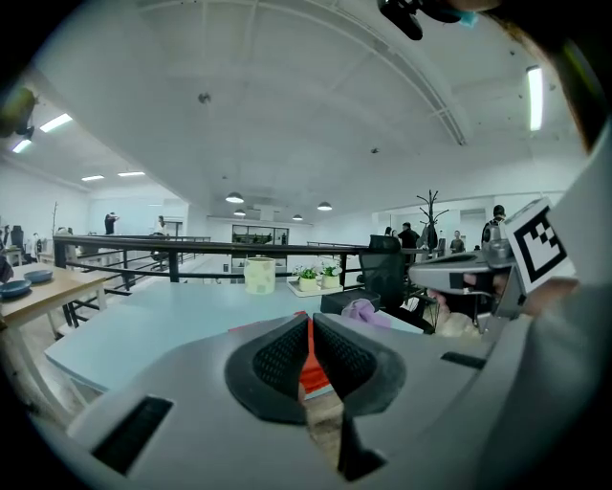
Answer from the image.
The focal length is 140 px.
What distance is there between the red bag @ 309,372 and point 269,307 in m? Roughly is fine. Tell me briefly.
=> Estimated: 0.4m.
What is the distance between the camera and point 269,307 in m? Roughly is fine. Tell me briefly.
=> It's about 0.6m away.
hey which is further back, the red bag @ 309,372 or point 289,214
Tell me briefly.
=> Point 289,214, it's more distant.
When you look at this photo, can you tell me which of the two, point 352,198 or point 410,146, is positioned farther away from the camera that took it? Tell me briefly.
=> Point 352,198 is deeper.
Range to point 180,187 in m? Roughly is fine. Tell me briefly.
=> Somewhere near 2.9m.
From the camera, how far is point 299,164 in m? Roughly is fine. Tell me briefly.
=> Around 3.9m.
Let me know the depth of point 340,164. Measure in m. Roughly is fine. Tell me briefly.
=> 3.8m from the camera.
